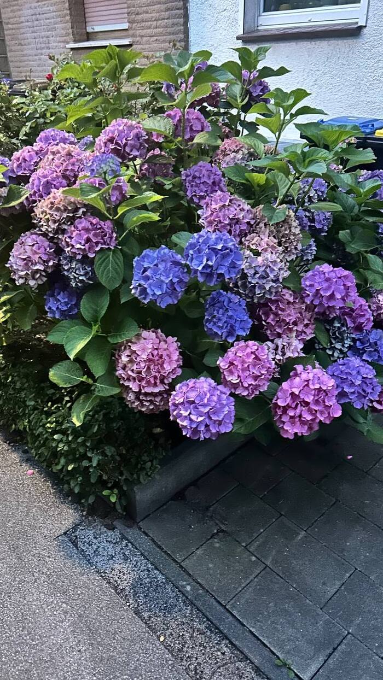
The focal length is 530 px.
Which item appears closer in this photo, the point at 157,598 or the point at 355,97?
the point at 157,598

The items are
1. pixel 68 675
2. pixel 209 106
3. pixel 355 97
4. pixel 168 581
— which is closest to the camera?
pixel 68 675

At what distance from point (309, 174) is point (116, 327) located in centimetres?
90

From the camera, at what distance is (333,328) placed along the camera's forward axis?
1.95 m

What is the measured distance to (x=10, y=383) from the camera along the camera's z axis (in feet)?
8.32

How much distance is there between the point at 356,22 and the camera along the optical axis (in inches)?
187

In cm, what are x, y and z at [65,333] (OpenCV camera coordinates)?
(-44, -2, 185)

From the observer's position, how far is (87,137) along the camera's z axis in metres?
2.33

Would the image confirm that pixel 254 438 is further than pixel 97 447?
Yes

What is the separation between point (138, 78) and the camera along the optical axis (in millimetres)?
2080

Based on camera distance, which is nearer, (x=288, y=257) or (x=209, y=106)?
(x=288, y=257)

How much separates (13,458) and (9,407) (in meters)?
0.25

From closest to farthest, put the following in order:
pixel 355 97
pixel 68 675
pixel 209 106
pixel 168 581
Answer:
pixel 68 675 < pixel 168 581 < pixel 209 106 < pixel 355 97

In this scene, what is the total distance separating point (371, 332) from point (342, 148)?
79 centimetres

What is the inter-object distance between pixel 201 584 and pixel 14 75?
415 inches

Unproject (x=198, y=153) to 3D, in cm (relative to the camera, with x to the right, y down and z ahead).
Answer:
(3, -81, 229)

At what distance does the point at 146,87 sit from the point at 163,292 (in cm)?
205

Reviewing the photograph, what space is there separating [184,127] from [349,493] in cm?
169

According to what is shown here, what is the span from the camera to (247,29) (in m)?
5.63

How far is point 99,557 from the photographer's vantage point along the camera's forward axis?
2.05 m

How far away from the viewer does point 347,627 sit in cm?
177

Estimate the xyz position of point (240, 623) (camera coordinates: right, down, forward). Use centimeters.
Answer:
(17, 97, 180)

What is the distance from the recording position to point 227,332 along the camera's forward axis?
1.75m
